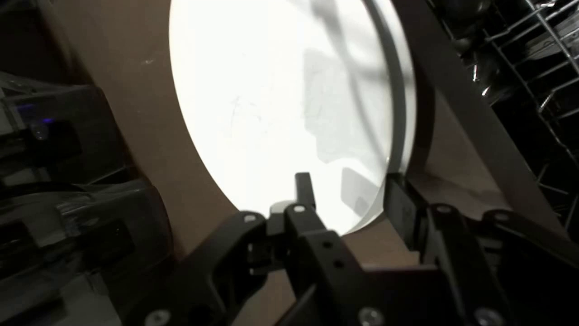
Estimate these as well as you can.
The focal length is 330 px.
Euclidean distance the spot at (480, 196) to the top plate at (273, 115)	13 cm.
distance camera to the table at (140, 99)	43 cm.
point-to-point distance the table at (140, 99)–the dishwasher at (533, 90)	49 cm.
